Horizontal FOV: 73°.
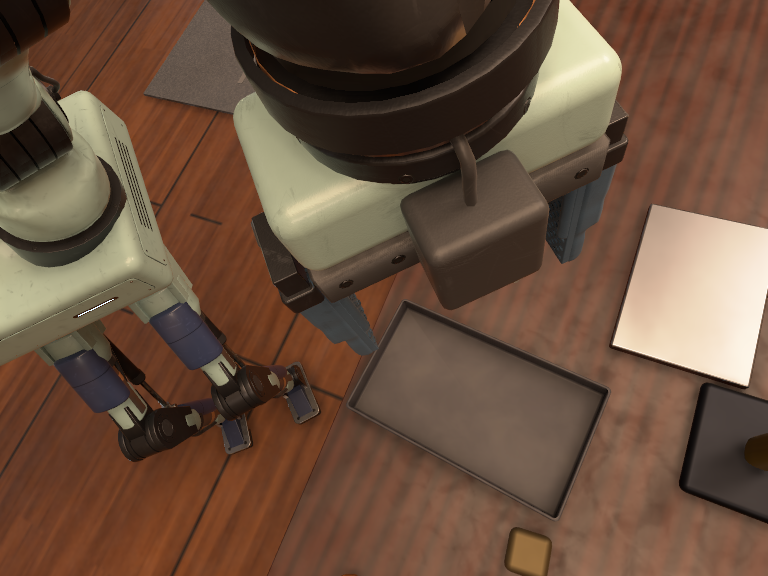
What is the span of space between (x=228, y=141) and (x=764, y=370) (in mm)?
1705

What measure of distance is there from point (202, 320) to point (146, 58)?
1661 mm

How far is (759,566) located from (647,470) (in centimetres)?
11.2

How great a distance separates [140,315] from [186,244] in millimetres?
869

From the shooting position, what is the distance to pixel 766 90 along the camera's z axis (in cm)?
62.7

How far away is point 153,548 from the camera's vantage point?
4.375 ft

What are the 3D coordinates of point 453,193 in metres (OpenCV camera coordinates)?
(0.017, -0.023, 0.127)

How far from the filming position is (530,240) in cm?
13.0

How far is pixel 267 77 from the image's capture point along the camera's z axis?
103 millimetres

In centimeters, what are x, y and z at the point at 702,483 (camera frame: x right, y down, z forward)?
(29.3, 18.0, 47.6)

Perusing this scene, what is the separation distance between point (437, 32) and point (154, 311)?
887 mm

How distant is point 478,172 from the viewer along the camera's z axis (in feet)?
0.418

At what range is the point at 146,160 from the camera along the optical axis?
6.134ft

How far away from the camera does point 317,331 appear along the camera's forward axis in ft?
4.807

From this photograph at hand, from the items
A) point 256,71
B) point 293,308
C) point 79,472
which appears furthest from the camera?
point 79,472

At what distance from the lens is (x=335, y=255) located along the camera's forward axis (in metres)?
0.142

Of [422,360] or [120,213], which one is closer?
[422,360]

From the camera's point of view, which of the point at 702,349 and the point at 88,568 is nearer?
the point at 702,349

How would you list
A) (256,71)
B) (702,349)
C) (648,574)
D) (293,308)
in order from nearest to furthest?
1. (256,71)
2. (293,308)
3. (648,574)
4. (702,349)

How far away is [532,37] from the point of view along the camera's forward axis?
9.4 cm

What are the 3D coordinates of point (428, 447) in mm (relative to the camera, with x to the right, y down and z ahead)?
(47, 170, 553)

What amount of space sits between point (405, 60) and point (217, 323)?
5.093 feet

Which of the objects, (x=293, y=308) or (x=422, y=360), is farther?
(x=422, y=360)
